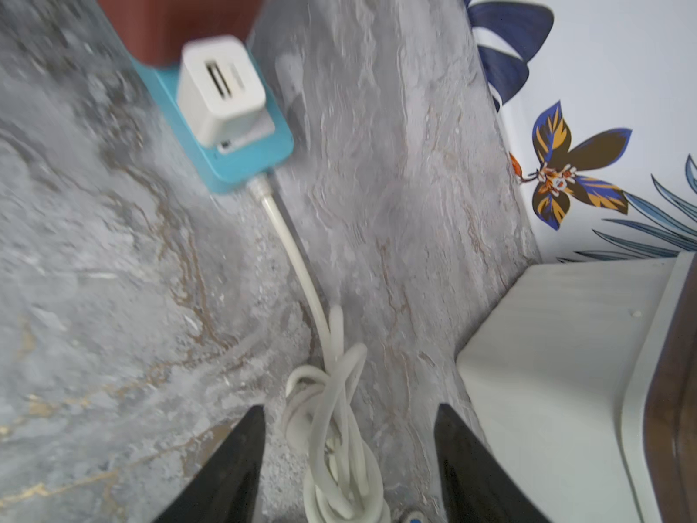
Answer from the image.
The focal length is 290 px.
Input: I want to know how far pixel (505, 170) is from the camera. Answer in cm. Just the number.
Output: 33.2
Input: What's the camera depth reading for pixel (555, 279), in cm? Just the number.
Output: 28.8
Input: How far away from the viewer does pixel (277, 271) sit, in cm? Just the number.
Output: 19.4
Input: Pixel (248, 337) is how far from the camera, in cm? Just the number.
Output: 18.3
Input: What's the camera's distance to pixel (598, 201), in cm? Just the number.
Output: 32.3
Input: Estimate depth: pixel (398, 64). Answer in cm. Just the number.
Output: 24.6
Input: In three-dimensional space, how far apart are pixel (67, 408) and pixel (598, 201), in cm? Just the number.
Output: 46.9
